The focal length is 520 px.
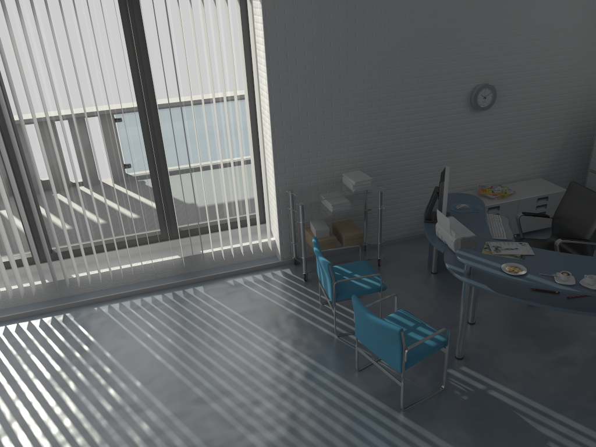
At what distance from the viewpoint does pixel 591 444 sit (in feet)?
10.6

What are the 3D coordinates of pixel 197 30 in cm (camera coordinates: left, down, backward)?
(95, -181, -485)

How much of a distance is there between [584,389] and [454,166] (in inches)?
106

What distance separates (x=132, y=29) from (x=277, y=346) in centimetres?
307

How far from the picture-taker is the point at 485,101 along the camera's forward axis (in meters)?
5.37

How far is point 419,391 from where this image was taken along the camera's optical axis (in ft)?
12.1

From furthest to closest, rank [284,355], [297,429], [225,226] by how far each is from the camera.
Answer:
[225,226], [284,355], [297,429]

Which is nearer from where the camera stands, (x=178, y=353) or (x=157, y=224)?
(x=178, y=353)

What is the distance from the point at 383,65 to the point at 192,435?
3.61 m

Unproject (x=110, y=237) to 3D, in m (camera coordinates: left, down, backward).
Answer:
(1.96, 0.15, -5.39)

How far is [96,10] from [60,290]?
8.66ft

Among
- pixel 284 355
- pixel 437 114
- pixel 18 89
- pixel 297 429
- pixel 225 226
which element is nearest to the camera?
pixel 297 429

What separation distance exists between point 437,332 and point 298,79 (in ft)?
8.48

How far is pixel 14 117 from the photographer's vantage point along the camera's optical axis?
4676 millimetres

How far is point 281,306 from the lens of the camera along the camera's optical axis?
4749mm

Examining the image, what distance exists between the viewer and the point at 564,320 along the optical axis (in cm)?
435

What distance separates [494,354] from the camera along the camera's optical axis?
13.2 ft

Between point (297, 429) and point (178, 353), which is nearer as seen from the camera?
point (297, 429)

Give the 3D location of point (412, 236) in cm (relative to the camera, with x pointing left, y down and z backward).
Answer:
(-129, 15, -580)

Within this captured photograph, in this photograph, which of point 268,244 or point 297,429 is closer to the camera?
point 297,429

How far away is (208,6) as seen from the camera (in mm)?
4798

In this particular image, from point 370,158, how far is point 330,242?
3.26 feet

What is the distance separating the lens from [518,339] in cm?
416
